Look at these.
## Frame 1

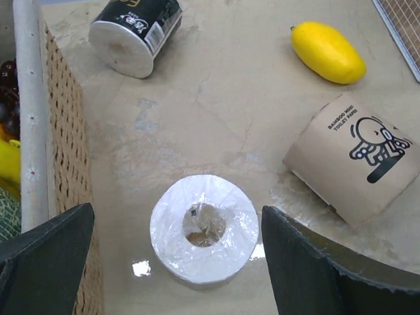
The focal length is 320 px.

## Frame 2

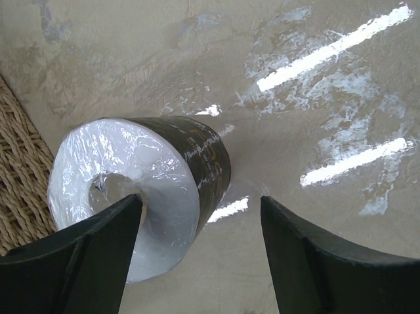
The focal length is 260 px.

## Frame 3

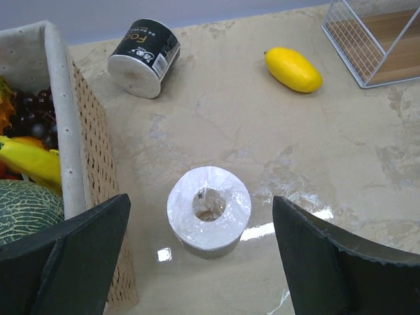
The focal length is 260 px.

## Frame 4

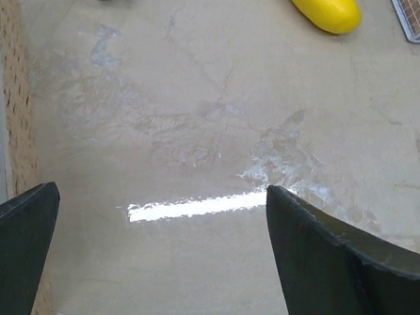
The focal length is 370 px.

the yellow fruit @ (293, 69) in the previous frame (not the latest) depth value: 0.47 m.
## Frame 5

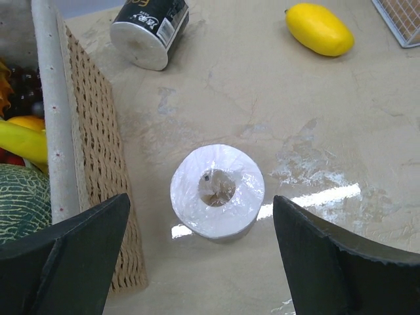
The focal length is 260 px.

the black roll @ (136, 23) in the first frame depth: 0.41 m.
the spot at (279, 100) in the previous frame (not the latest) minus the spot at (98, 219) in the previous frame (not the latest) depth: 0.09 m.
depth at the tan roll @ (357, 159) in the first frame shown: 0.33 m.
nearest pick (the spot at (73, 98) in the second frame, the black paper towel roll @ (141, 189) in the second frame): The black paper towel roll @ (141, 189) in the second frame.
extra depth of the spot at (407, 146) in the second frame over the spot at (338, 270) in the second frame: 0.14 m.
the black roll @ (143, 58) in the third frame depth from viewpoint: 0.42 m.
